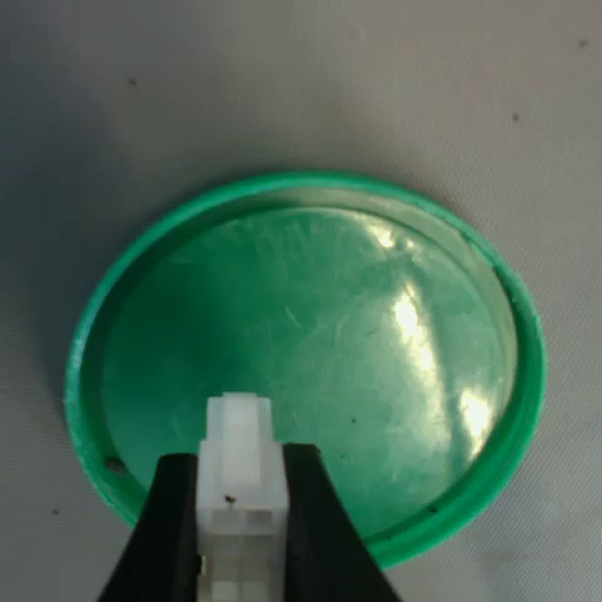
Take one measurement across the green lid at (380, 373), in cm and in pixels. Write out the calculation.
True span ~ 8.7 cm
Opposite edges: (81, 322), (542, 402)
Span in the image = sqrt((542 - 81)**2 + (402 - 322)**2) = 468 px
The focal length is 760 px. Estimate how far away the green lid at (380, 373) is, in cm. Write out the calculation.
Depth = focal length * true span / span in the image = 760 * 8.7 / 468 = 14.1 cm
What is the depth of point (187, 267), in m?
0.135
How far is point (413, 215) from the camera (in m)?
0.131
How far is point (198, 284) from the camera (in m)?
0.136
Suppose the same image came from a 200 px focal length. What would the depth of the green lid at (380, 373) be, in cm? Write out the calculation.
Depth = focal length * true span / span in the image = 200 * 8.7 / 468 = 3.7 cm
